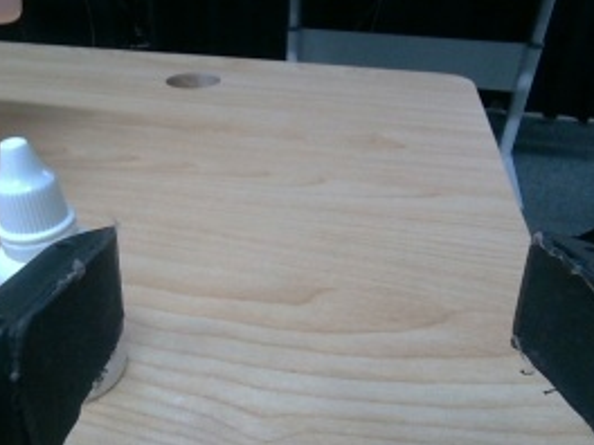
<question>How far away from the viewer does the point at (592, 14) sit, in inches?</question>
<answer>63.5</answer>
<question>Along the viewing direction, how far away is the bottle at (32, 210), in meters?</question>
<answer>0.122</answer>
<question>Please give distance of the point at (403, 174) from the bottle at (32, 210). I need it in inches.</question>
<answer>8.8</answer>
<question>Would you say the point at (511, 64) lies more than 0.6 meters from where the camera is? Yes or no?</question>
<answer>yes</answer>
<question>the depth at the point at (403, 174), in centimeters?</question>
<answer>30.0</answer>
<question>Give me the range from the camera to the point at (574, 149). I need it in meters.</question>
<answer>1.880</answer>
